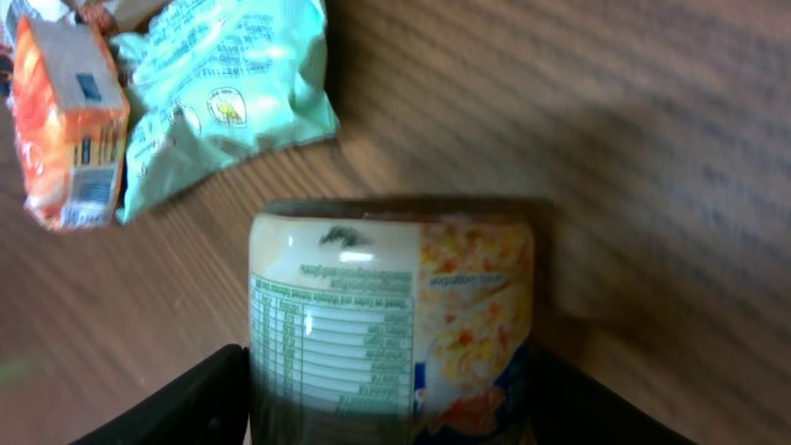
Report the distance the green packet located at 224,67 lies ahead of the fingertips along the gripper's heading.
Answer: 5.0 centimetres
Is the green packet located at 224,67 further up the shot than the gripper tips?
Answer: yes
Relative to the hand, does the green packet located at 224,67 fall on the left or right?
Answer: left
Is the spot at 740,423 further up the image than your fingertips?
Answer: no
